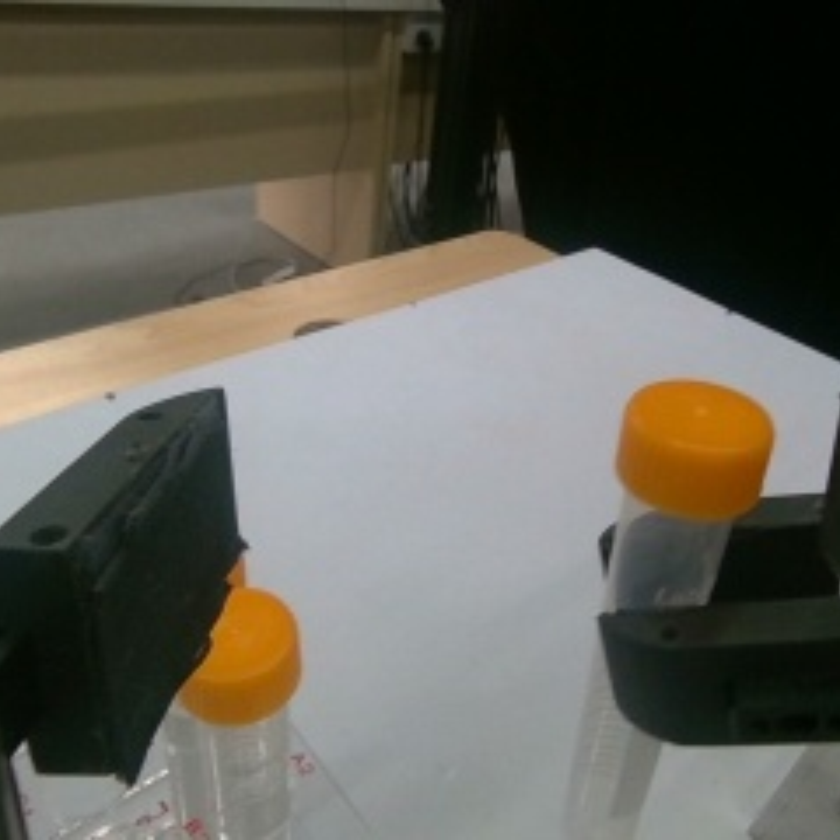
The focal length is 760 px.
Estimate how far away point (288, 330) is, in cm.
49.0
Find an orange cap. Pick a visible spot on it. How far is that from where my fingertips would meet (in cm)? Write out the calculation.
Where the fingertips would meet: pixel (518, 433), depth ~ 11.2 cm
Orange cap: pixel (694, 428), depth ~ 10.7 cm
Ahead = object depth - fingertip depth = 10.7 - 11.2 = -0.5 cm
Right of the fingertips ~ 2.5 cm
Down from the fingertips ~ -0.1 cm
Total distance = sqrt(ahead**2 + right**2 + down**2) = sqrt((-0.5)**2 + 2.5**2 + (-0.1)**2) = 2.6 cm
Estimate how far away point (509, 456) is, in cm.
37.6
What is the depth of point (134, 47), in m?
1.373
